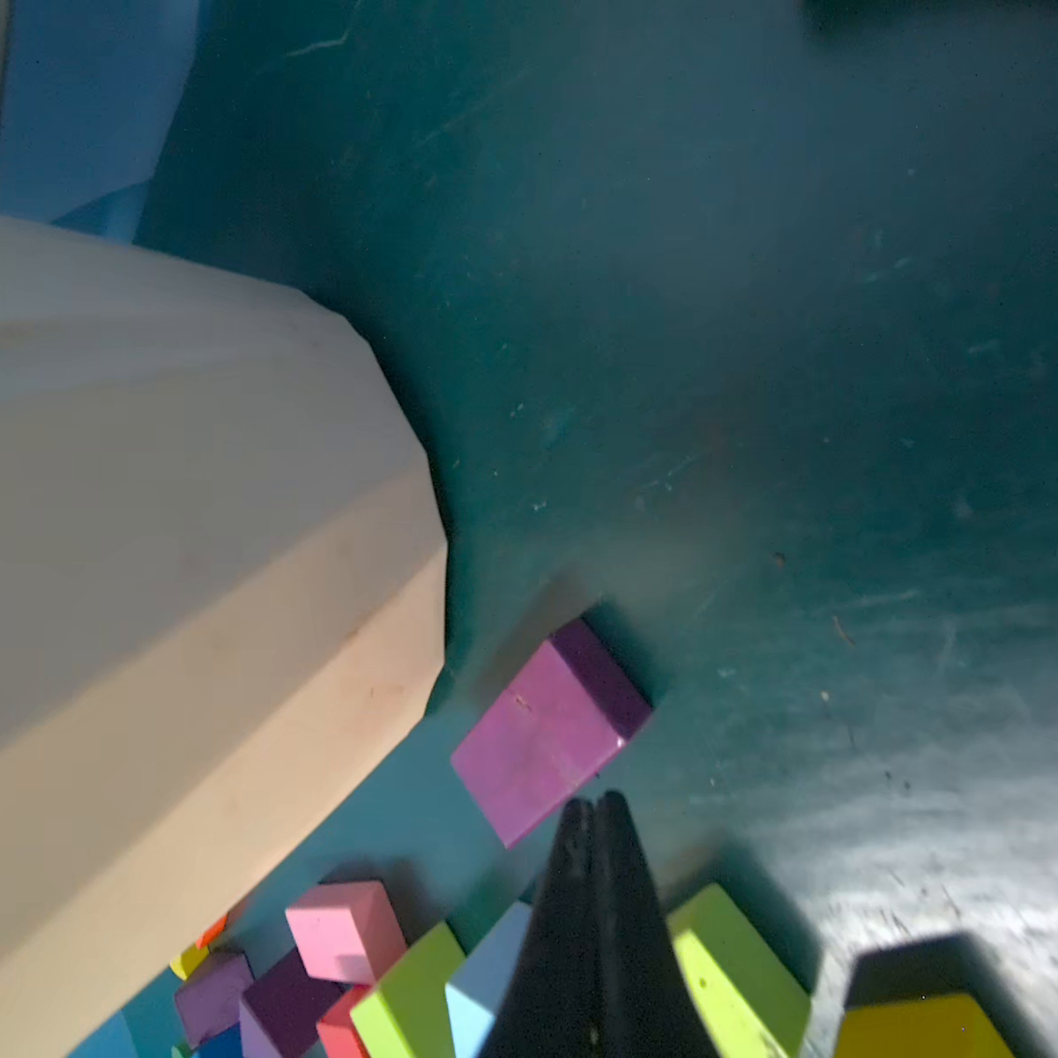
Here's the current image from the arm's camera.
If the picture were rotated 90 degrees to the right, would the purple brick seen at (x=283, y=1004) sit above or below the cube seen at (x=571, y=711)?
Answer: above
From the camera, which is not to the right of the other, the purple brick seen at (x=283, y=1004) or the cube seen at (x=571, y=711)?
Answer: the purple brick
Imagine walking toward the camera from a point far beyond both objects along its line of sight. Which would you reach second, the cube seen at (x=571, y=711) or the purple brick seen at (x=283, y=1004)?
Answer: the cube
Pulled directly away from the camera, would the cube seen at (x=571, y=711) lead the way ahead of the purple brick seen at (x=283, y=1004)?
Answer: no
